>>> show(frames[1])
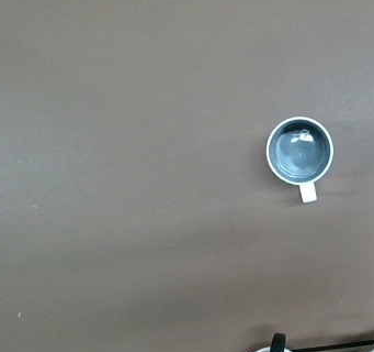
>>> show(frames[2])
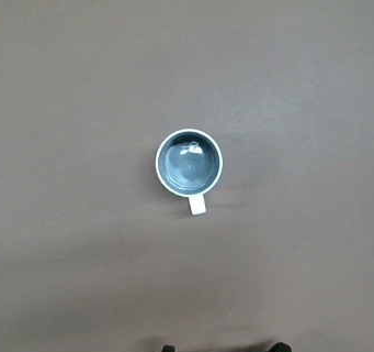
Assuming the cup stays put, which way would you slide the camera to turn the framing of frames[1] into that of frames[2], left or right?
right
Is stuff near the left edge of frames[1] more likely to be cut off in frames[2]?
yes
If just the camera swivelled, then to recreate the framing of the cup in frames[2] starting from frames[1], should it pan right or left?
right
